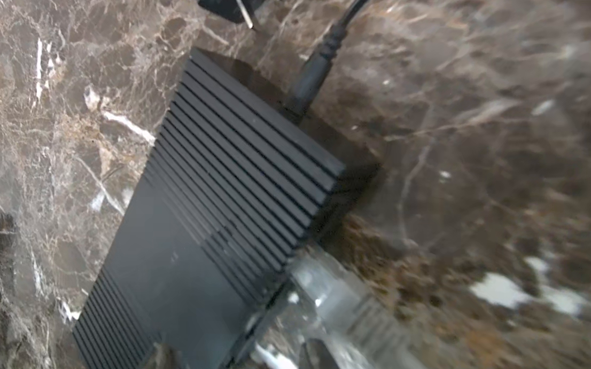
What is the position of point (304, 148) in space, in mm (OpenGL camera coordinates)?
(2, 9, -98)

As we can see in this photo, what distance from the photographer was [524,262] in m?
0.101

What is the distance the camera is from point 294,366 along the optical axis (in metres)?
0.134

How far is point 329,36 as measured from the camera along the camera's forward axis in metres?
0.116

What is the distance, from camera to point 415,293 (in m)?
0.113

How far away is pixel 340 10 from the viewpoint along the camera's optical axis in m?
0.118

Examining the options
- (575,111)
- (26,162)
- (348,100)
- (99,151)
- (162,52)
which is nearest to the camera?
(575,111)

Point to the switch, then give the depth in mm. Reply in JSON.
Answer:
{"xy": [213, 226], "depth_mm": 115}

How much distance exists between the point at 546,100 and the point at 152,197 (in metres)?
0.120

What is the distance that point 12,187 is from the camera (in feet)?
0.809

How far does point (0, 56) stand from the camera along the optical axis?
9.85 inches

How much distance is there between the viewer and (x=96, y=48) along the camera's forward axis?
0.606 ft

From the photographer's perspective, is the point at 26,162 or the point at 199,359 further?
the point at 26,162

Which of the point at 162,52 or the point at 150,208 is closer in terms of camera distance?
the point at 150,208

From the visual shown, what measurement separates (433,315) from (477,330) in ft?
0.034

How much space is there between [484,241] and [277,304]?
6.4 cm

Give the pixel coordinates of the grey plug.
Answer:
[357, 314]

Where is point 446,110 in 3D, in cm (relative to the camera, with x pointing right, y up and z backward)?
(4.1, 2.0, -10.6)
